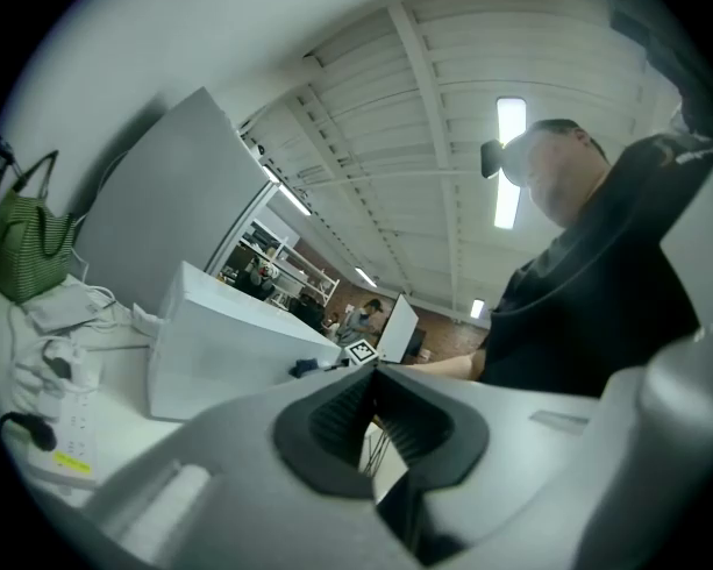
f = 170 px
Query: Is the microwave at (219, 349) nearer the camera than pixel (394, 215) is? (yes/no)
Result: yes
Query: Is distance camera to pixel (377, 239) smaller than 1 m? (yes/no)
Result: no
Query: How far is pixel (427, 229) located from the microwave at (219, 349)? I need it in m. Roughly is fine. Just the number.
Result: 2.9
